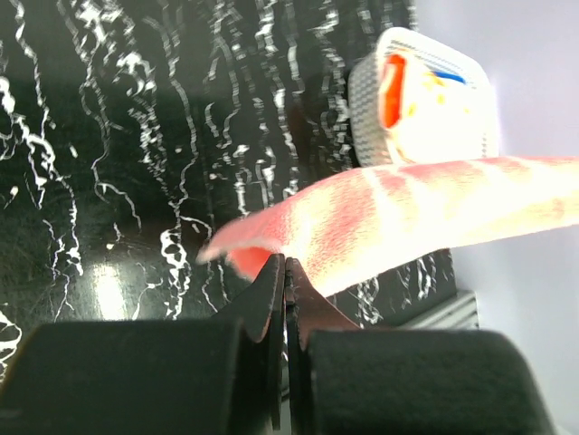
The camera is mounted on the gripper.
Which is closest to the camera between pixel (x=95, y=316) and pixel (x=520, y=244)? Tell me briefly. Depth-wise, of pixel (x=95, y=316) and pixel (x=520, y=244), the nearer is pixel (x=95, y=316).
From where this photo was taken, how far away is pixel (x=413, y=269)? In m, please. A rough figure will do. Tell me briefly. In this image, the depth of pixel (x=413, y=269) is roughly 0.65 m.
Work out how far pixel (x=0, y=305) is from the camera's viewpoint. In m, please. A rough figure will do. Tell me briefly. Pixel (x=0, y=305) sits 0.29 m from the camera.
